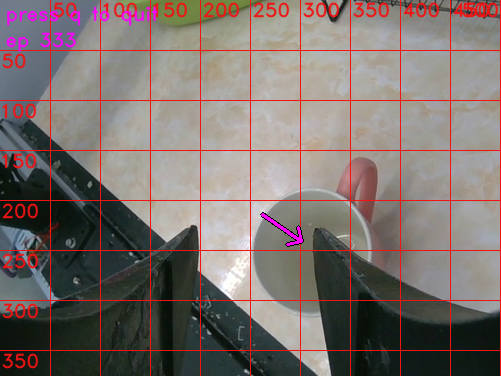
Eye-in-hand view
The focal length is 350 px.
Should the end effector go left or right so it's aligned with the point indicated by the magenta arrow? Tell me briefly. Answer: Right, that's it.
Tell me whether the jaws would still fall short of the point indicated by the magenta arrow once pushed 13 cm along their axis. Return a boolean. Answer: False
